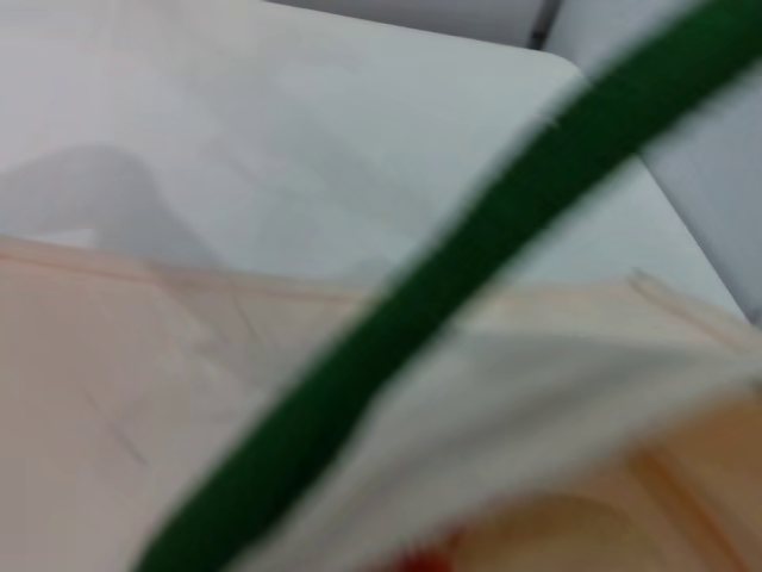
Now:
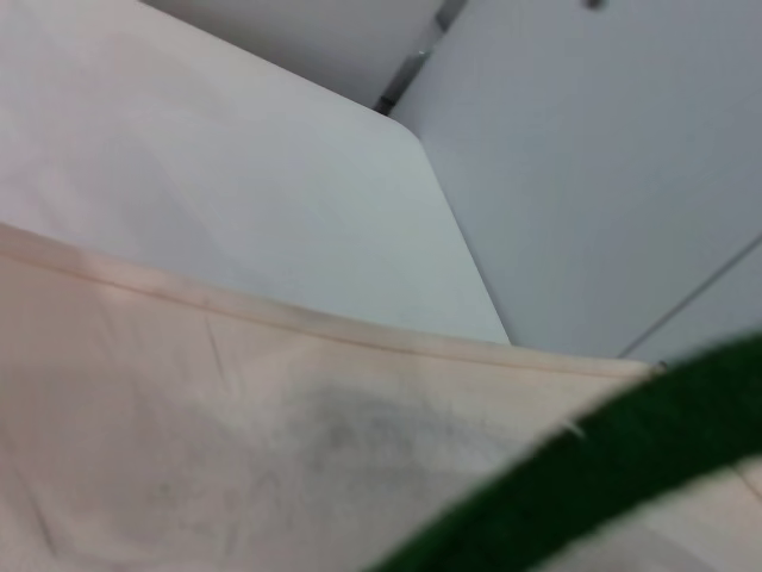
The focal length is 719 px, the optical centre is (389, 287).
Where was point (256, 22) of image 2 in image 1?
out of view
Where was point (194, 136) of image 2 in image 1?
[361, 117]
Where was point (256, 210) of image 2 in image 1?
[425, 169]
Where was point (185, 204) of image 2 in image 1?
[363, 176]
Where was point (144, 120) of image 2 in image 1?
[318, 113]
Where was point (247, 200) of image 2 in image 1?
[415, 162]
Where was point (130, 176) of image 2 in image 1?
[315, 163]
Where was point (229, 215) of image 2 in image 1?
[401, 178]
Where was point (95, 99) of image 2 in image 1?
[276, 105]
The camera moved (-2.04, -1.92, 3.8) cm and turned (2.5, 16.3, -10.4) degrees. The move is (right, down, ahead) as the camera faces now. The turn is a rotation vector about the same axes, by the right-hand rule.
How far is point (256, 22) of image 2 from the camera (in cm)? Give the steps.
Same point in image 1: out of view, so can't triangulate
Depth by eye ≈ 64.2 cm
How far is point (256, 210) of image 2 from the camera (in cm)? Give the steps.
Same point in image 1: (425, 169)
Lens distortion: small
Corrected for the turn = (425, 169) rotated by (-2.5, -16.3, 10.4) degrees = (237, 188)
Disparity in y = 188 - 210 = -22 px
Pixels from centre = 188 - 287 = -99 px
Depth = (focal length × move down - pixels from centre × move ahead) / disparity = (719 × (-1.92) - (-99) × 3.8) / (-22) = (-1380.48 - (-376.2)) / (-22) = -1004.28 / (-22) = 45.6 cm
